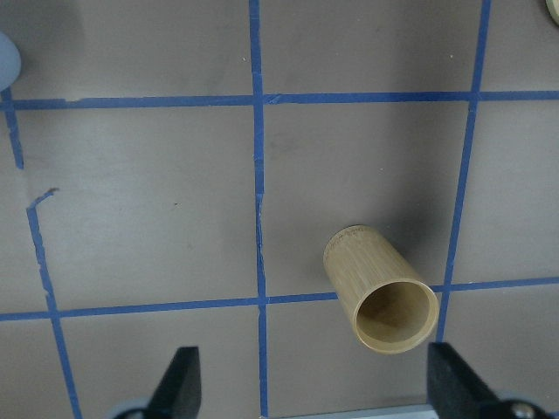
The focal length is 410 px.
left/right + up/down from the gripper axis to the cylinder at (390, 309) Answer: Right: 10.6cm and down: 8.1cm.
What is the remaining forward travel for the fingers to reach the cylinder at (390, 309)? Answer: 27.2cm.
